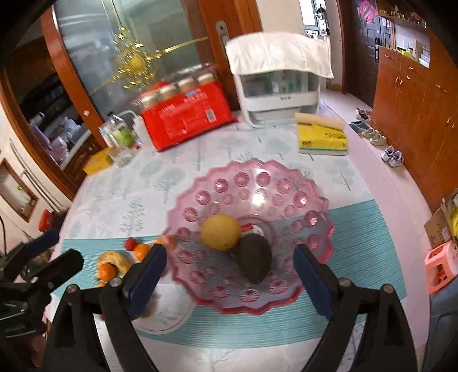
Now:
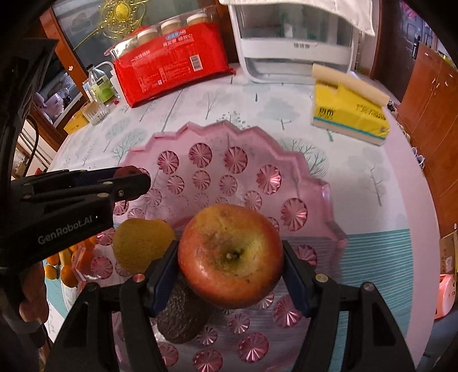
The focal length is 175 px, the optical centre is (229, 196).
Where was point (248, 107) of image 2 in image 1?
[255, 147]
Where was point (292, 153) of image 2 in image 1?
[293, 170]
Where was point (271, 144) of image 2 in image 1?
[282, 167]
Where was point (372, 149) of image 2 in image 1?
[340, 159]
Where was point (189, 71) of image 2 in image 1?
[206, 122]
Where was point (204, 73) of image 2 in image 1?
[217, 123]
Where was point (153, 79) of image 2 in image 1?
[178, 129]
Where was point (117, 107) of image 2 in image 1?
[141, 151]
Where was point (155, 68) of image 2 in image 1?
[179, 120]
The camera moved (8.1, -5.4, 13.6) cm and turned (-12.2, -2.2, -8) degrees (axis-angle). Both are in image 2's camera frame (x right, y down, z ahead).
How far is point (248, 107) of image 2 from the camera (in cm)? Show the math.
In image 1: (255, 147)
Lens distortion: too large to triangulate
Depth: about 29.3 cm
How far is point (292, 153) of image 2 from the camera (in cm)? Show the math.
In image 1: (293, 170)
Lens distortion: too large to triangulate
Depth: about 14.5 cm
